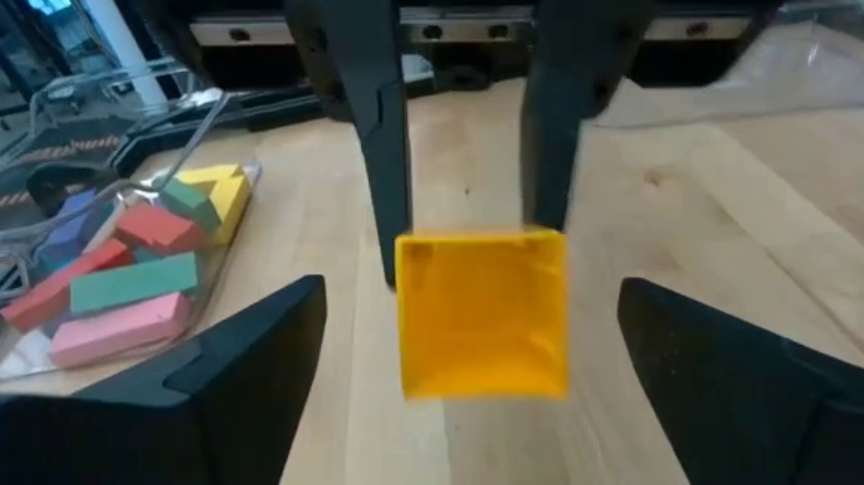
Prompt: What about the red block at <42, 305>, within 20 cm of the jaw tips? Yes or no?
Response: no

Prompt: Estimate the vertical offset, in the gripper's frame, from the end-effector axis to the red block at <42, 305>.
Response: down: 9.3 cm

